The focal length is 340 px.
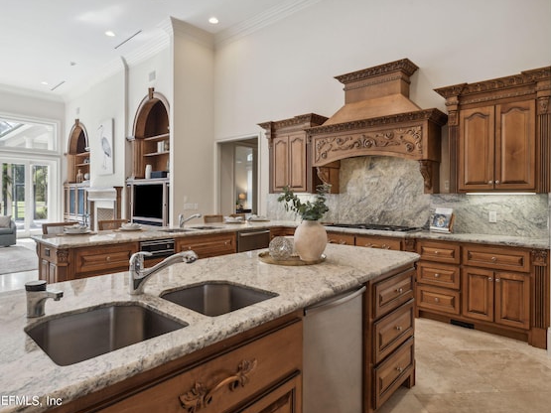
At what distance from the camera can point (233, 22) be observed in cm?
629

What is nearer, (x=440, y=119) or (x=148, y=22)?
(x=440, y=119)

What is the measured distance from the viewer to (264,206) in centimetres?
620

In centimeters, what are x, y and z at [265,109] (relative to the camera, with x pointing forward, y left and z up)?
(619, 18, 177)

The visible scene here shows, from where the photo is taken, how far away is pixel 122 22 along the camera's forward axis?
20.1 feet

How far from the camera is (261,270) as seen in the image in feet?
6.24

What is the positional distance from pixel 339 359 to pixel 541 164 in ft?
9.79

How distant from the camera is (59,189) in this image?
34.8ft

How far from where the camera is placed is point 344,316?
170cm

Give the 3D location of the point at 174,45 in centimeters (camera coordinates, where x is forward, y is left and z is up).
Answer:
(620, 186, 296)

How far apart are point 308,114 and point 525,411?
13.3 feet

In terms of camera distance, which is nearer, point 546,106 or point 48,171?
point 546,106

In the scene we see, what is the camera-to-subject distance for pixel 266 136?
5730mm

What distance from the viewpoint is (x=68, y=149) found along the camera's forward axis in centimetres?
1030

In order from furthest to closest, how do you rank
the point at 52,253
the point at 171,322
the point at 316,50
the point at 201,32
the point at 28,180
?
1. the point at 28,180
2. the point at 201,32
3. the point at 316,50
4. the point at 52,253
5. the point at 171,322

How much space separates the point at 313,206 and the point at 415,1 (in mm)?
3897

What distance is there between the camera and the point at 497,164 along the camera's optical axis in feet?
11.5

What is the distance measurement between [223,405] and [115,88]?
8.55m

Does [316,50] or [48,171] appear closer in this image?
[316,50]

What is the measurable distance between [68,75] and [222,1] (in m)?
5.55

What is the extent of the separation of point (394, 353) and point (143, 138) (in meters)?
6.95

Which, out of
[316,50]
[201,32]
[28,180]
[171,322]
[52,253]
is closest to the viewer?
[171,322]

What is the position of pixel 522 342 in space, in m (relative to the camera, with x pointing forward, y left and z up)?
(3.26, -2.35, -1.29)
